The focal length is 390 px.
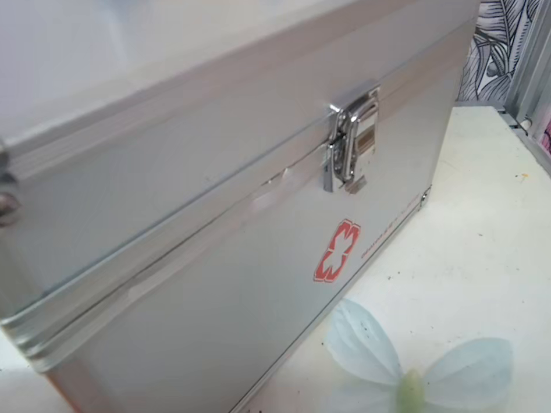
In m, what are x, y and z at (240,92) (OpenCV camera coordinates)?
(-0.009, -0.029, 0.109)

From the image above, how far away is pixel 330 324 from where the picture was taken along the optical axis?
0.744ft

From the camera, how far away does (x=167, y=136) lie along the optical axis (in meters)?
0.10

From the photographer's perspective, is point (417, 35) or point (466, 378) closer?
point (417, 35)

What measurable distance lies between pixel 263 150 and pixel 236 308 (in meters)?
0.06

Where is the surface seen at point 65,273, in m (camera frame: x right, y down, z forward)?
(-0.046, 0.014, 0.091)

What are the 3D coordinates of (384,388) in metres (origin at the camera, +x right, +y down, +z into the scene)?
(0.058, 0.090, 0.197)

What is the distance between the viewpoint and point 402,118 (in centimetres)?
19.7

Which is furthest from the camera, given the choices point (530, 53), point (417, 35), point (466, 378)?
point (530, 53)

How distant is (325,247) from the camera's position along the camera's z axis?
19.0 cm

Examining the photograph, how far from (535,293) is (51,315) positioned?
262 mm

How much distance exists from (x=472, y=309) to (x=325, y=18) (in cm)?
18.8

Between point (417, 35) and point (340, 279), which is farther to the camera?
point (340, 279)

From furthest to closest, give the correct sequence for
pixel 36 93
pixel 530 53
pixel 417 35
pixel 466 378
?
pixel 530 53 → pixel 466 378 → pixel 417 35 → pixel 36 93

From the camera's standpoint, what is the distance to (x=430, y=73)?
0.20 meters

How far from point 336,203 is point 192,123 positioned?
0.09m

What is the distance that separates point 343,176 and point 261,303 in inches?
2.37

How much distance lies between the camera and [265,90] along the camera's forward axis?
0.12m

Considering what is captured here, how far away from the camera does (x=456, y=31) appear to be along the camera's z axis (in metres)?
0.20

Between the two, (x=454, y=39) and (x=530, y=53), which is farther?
(x=530, y=53)

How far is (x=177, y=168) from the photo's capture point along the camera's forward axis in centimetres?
10.3

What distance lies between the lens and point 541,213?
0.29m

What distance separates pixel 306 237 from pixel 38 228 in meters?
0.11
